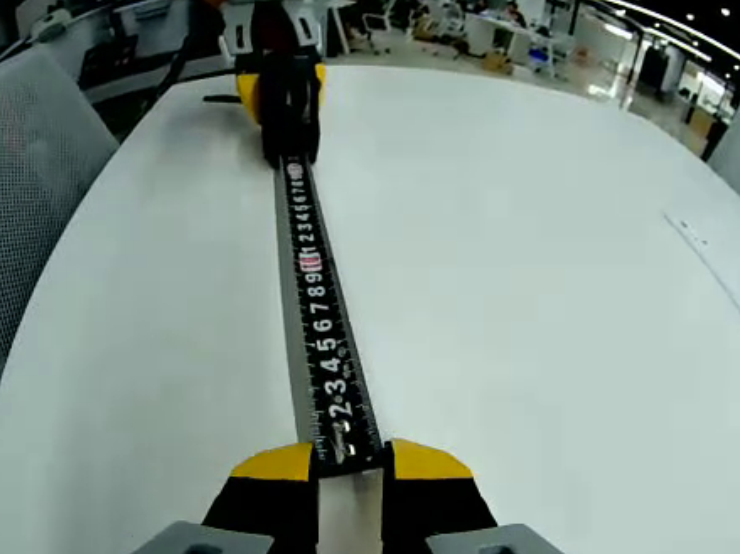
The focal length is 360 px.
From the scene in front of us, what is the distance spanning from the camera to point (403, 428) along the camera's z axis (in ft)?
0.451

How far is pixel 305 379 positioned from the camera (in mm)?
139

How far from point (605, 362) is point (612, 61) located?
6134 millimetres

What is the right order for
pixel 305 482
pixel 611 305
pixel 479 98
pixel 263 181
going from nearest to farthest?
pixel 305 482
pixel 611 305
pixel 263 181
pixel 479 98

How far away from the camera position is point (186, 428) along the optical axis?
12.2 cm

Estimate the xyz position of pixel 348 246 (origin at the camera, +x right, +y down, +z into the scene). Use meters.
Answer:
(-0.013, -0.018, 0.214)

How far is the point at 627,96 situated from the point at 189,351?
18.377ft

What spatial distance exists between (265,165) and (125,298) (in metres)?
0.165

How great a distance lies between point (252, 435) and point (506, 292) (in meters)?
0.150

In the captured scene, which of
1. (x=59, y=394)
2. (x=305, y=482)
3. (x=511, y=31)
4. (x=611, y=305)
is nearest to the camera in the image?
(x=305, y=482)

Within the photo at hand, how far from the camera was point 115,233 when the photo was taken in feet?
0.683

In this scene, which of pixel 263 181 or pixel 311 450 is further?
pixel 263 181

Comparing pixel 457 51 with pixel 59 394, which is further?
pixel 457 51

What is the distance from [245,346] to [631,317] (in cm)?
22.6

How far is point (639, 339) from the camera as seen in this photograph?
0.171 metres

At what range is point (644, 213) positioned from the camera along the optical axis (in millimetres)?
279

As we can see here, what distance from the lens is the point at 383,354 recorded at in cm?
16.2

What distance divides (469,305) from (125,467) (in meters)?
0.181

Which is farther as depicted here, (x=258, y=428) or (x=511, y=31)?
(x=511, y=31)

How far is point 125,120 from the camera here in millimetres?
1197

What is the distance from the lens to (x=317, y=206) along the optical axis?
0.734ft

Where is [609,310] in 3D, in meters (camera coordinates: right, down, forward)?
(0.149, 0.022, 0.187)

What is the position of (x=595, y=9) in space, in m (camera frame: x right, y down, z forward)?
(3.502, -3.986, 3.428)
